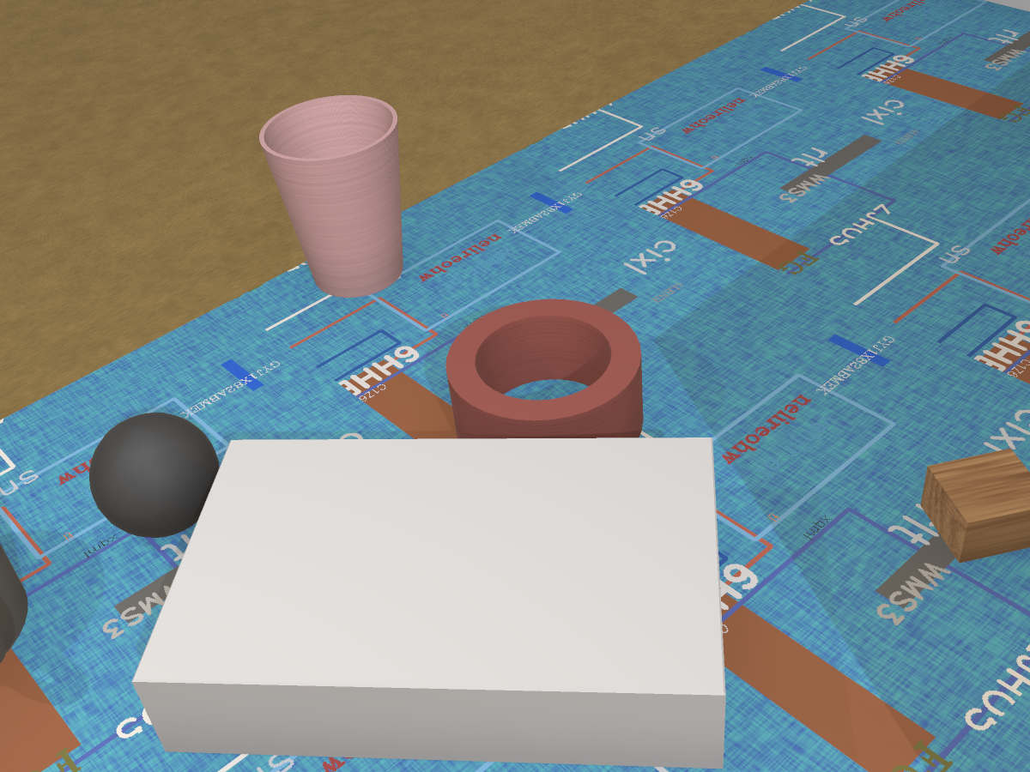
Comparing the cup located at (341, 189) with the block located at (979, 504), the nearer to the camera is the block.
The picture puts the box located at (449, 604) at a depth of 52.0cm.
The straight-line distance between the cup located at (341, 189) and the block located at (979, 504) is 41.5cm.
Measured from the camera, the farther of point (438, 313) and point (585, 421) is point (438, 313).
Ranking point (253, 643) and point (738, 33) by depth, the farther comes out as point (738, 33).
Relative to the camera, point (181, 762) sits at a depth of 53.2cm.
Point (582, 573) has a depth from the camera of 52.7cm.
